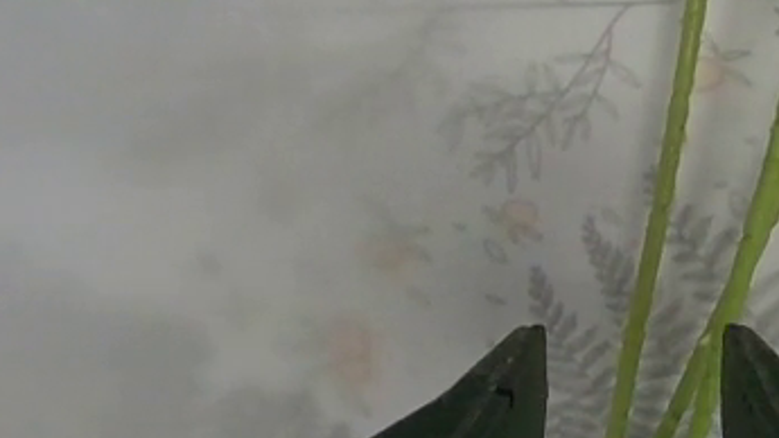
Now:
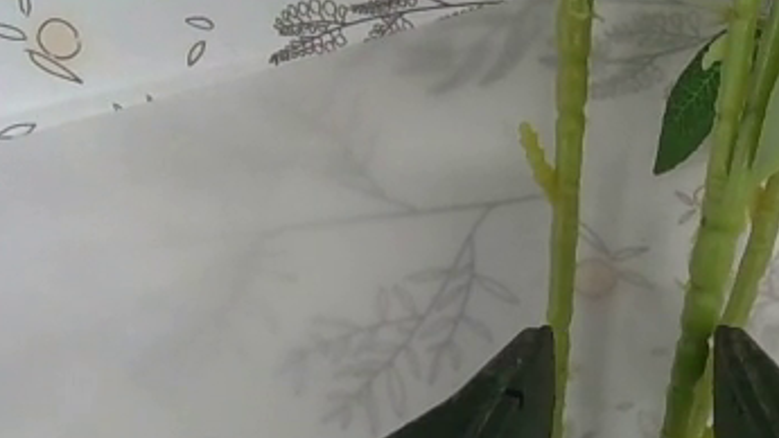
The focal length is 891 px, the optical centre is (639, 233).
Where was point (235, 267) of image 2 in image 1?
[416, 36]
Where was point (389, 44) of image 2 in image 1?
out of view
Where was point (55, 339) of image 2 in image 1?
[259, 84]
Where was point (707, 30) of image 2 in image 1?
out of view
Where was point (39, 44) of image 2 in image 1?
out of view
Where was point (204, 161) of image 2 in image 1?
out of view
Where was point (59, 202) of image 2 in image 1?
out of view
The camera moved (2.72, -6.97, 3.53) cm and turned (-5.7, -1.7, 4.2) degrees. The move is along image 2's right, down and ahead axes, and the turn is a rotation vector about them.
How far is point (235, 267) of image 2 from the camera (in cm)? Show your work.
Match in image 1: (416, 36)
Lens distortion: small
Without the rotation = (416, 36) rotated by (5.7, 1.7, -4.2) degrees = (421, -41)
Parallax in y = -41 - 267 = -308 px
Pixels from centre = -41 - 233 = -274 px
Depth = (focal length * move down - pixels from centre * move ahead) / parallax = (891 * (-6.97) - (-274) * 3.53) / (-308) = (-6210.27 - (-967.22)) / (-308) = -5243.05 / (-308) = 17.0 cm
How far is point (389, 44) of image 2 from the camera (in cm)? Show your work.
Match in image 1: out of view, so can't triangulate
Depth ~ 16.3 cm
